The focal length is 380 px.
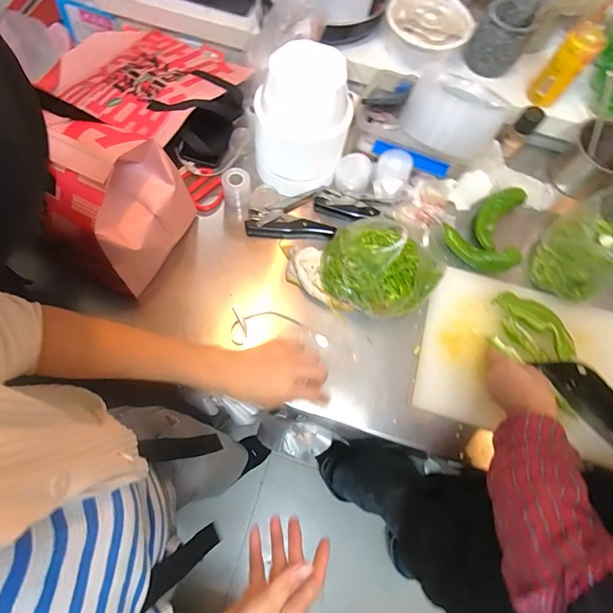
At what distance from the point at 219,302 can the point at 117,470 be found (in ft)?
1.371

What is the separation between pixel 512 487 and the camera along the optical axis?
0.439m

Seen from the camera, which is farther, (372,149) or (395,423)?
(372,149)

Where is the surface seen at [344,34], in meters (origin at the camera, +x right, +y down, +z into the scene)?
(0.075, -0.566, 0.789)

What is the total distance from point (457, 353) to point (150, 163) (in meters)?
0.572

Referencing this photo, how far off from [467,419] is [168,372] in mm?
488

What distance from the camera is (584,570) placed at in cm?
33.5

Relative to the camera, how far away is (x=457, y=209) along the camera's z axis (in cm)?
79.3

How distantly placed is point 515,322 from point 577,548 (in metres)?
0.412

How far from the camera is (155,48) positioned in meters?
0.825

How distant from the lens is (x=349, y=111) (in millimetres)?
657

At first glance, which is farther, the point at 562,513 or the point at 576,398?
the point at 576,398

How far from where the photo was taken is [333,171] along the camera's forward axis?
0.747 m

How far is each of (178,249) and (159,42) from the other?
1.707 feet

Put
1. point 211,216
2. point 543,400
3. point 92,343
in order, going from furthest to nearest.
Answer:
point 211,216
point 543,400
point 92,343

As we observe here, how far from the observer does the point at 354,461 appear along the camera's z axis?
3.395 feet

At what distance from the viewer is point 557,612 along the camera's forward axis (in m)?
0.339

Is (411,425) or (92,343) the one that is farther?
(411,425)

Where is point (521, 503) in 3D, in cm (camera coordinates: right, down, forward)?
(21.7, 20.1, 41.5)

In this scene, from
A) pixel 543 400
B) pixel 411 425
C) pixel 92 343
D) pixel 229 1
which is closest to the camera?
pixel 92 343

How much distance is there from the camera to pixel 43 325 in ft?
1.155

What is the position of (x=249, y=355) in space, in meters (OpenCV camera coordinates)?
(-0.064, 0.054, 0.421)

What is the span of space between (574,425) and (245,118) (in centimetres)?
80.5
